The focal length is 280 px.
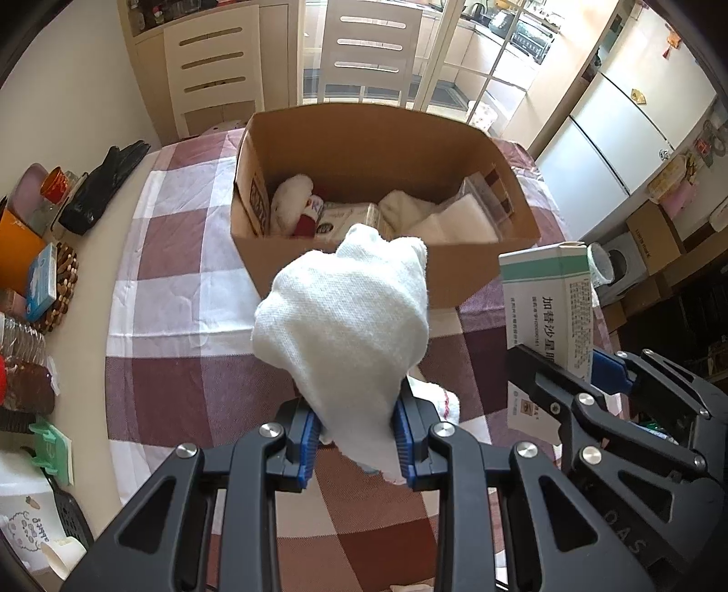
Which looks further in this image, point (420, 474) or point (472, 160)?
point (472, 160)

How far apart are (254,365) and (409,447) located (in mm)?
239

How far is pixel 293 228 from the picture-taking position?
0.258 m

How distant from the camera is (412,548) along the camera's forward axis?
21.9cm

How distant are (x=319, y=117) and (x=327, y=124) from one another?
0.034 ft

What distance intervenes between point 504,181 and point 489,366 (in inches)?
8.03

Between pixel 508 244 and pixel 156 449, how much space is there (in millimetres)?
397

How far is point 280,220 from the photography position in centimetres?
25.7

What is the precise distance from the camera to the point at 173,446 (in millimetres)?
232

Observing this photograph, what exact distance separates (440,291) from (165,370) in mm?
311

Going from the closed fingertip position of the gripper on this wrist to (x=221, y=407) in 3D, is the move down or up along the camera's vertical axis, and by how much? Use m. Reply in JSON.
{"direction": "down", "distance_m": 0.068}

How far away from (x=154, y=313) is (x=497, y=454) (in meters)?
0.366

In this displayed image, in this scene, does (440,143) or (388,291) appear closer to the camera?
(388,291)

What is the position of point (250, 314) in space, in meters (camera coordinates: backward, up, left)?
(-0.296, -0.005, 0.120)

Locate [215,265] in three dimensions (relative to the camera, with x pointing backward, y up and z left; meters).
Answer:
(-0.313, 0.055, 0.177)

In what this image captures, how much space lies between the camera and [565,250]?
4.13 inches

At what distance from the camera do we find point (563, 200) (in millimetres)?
1117

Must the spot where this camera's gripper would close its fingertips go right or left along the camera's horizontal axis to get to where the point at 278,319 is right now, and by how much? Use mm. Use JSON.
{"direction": "left", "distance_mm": 27}

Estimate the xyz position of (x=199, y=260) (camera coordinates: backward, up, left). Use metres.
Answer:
(-0.313, 0.063, 0.203)

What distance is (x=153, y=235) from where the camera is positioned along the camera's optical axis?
12.54 inches

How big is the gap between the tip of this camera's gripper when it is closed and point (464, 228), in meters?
0.183

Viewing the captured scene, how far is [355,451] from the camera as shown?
0.346 ft

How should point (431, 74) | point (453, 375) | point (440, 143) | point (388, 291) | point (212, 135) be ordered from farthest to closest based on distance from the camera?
point (431, 74) > point (212, 135) > point (453, 375) > point (440, 143) > point (388, 291)

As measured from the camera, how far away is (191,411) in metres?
0.250

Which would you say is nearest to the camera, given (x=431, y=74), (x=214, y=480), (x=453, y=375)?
(x=214, y=480)

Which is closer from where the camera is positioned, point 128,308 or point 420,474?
point 420,474

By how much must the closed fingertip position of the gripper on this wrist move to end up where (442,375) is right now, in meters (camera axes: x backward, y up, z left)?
(-0.155, -0.035, -0.090)
